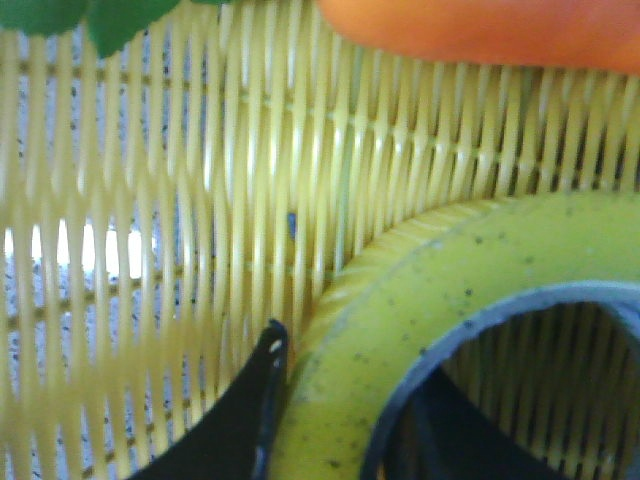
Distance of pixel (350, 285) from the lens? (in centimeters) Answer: about 9.9 cm
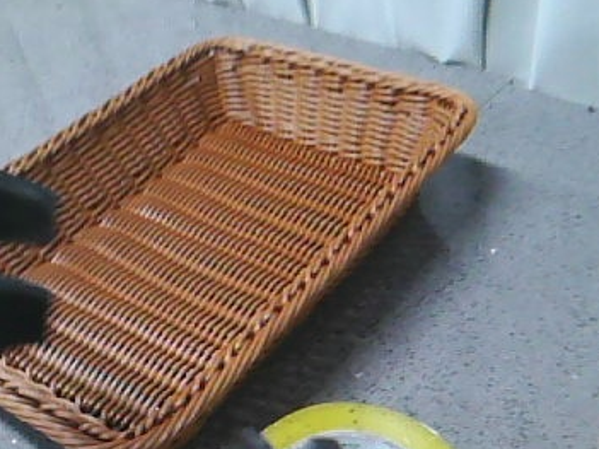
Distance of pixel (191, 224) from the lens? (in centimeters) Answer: about 56.5 cm
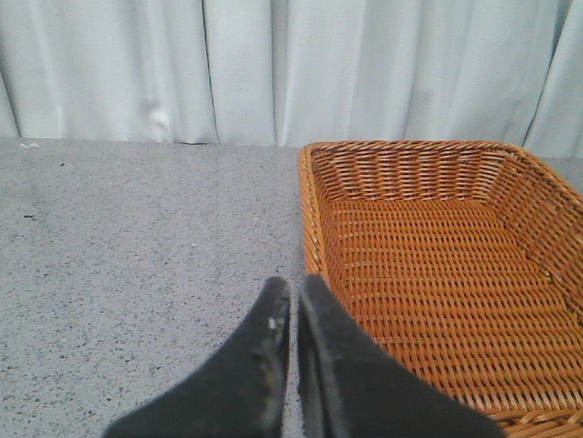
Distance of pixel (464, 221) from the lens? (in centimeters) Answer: about 45.1 cm
